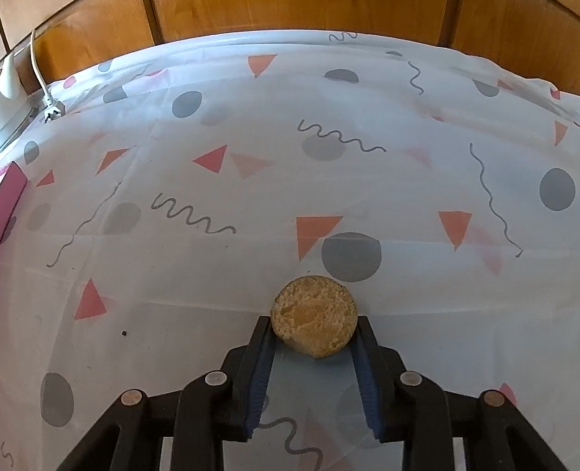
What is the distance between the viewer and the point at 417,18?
25.1 centimetres

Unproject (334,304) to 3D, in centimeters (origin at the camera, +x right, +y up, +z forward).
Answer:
(1.7, -2.6, 10.4)

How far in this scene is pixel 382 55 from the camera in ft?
0.865

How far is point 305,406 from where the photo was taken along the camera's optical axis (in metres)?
0.106

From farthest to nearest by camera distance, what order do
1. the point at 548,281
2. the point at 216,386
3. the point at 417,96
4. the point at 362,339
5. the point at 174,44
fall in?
the point at 174,44 → the point at 417,96 → the point at 548,281 → the point at 362,339 → the point at 216,386

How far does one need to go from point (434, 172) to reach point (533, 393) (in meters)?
0.157

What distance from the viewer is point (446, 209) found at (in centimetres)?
15.9

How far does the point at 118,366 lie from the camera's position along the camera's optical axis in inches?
4.56

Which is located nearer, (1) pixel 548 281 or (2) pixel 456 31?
(1) pixel 548 281

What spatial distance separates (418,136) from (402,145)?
14 mm

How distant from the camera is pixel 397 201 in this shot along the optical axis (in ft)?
0.540

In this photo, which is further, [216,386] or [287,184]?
[287,184]

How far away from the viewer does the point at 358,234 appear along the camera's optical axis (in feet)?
0.501

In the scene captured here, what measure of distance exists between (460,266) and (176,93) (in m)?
0.276

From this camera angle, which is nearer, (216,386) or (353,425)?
(216,386)

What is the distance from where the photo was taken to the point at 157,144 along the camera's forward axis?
0.215 metres

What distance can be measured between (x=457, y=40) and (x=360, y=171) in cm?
28.2

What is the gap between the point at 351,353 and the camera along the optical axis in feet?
0.367

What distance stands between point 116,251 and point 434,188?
21.0cm

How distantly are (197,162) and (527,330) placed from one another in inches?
9.47

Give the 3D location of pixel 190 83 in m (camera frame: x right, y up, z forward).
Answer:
(-0.098, 0.147, 0.236)

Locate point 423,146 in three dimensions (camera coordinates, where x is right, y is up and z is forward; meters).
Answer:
(0.096, 0.066, 0.184)

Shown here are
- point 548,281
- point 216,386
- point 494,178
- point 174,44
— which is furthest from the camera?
point 174,44
